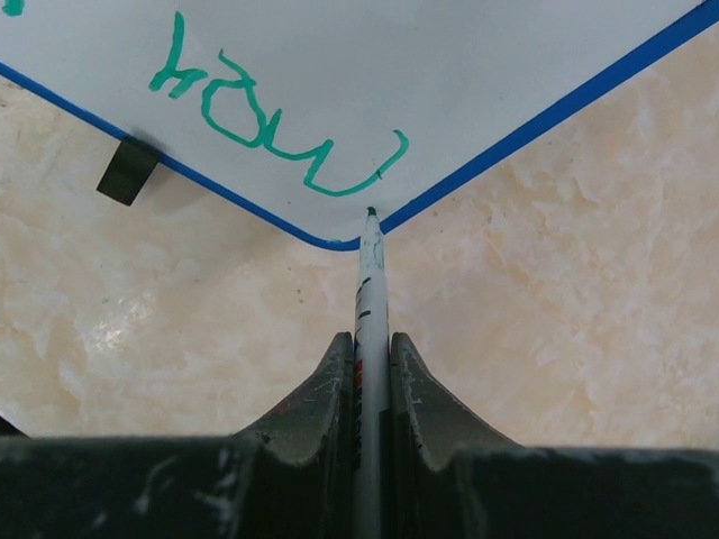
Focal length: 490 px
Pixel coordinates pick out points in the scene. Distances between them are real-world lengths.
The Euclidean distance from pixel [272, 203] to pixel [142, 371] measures 11 cm.
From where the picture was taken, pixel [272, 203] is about 20 cm away.
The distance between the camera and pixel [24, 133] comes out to 19 cm.
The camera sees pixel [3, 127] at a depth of 19 cm.
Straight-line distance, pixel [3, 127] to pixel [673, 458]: 23 cm.
